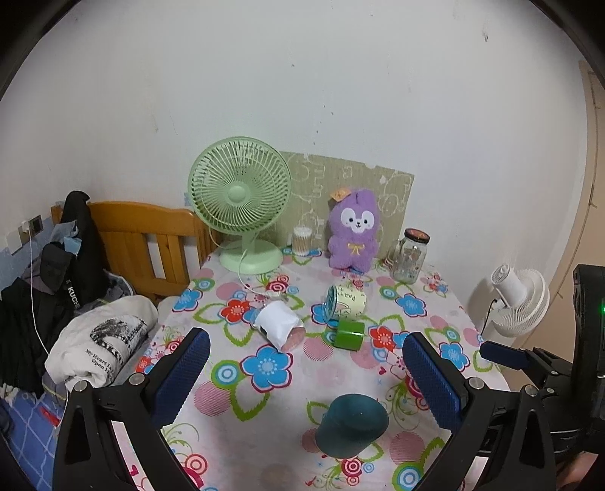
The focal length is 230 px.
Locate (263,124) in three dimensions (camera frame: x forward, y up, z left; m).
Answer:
(0.545, 0.378, 0.112)

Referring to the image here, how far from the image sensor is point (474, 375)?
335 mm

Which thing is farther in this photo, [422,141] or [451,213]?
[451,213]

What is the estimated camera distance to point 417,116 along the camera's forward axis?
0.510 meters

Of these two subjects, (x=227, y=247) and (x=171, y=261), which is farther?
(x=171, y=261)

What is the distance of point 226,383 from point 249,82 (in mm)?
698

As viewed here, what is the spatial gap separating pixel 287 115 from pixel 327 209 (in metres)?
0.297

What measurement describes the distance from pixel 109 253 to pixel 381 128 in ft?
3.513

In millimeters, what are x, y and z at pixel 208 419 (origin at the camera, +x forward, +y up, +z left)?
(249, -217, 134)

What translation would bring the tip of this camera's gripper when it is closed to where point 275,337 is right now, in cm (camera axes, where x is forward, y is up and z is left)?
(22.3, -8.2, 4.6)

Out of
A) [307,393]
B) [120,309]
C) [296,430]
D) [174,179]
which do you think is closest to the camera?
[296,430]

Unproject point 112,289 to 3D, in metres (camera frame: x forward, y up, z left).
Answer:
(0.704, -0.105, 0.782)

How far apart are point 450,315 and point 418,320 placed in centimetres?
11.4

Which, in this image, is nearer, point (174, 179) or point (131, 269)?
point (174, 179)

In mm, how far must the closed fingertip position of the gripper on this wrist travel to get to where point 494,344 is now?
196

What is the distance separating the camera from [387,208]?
659 millimetres

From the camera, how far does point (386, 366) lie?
0.365 meters

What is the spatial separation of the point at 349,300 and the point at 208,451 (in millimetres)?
353

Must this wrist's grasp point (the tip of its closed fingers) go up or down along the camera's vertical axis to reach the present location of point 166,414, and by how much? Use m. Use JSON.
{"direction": "down", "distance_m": 0.021}

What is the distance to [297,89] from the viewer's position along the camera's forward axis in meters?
0.492

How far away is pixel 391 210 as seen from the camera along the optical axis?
66.1cm

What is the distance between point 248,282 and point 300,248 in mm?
202

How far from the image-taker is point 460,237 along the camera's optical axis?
2.263 ft

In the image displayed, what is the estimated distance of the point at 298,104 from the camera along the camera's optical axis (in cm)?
51.5

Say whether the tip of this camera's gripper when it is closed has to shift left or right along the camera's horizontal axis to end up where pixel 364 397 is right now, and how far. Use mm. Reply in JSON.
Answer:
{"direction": "right", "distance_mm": 62}

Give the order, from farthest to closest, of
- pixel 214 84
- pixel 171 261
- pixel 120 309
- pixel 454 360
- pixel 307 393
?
pixel 171 261 → pixel 120 309 → pixel 214 84 → pixel 454 360 → pixel 307 393

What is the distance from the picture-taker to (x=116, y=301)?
551 millimetres
